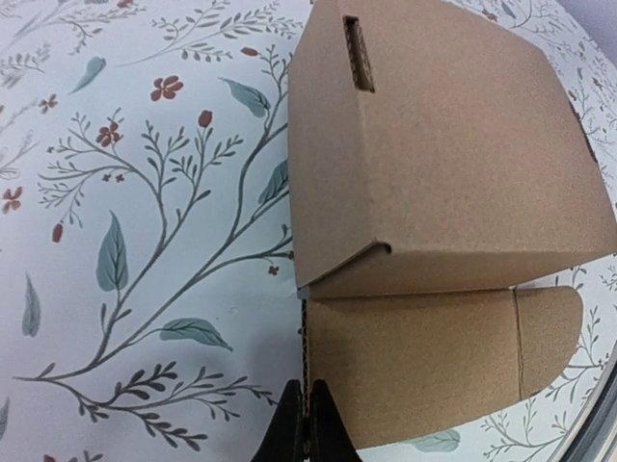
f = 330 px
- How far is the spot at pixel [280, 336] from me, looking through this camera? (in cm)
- Depth: 12 cm.
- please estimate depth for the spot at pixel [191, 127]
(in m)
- That's 0.14 m.
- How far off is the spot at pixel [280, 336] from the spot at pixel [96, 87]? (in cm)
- It's about 15 cm.
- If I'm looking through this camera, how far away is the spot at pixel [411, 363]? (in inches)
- It's about 4 in away.
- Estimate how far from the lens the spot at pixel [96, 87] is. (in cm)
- 14 cm, roughly.
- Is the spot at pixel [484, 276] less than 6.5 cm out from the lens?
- No.
